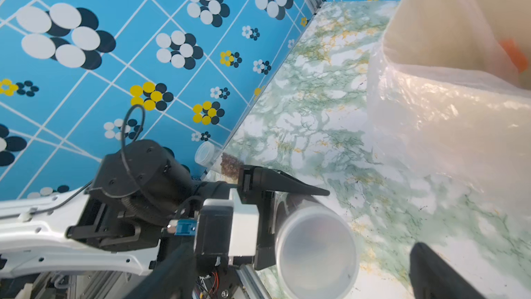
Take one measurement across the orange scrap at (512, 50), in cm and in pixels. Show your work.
Actual size ~ 4.8 cm
Opposite edges: (505, 39), (525, 69)
Apparent size = sqrt((525 - 505)**2 + (69 - 39)**2) = 36 px
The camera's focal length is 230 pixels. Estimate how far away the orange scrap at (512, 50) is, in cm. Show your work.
Distance = focal length * actual size / apparent size = 230 * 4.8 / 36 = 30.7 cm
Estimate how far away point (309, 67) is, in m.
0.682
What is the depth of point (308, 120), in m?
0.586
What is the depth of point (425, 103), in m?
0.178
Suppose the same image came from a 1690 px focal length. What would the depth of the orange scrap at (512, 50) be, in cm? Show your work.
Distance = focal length * actual size / apparent size = 1690 * 4.8 / 36 = 225.3 cm
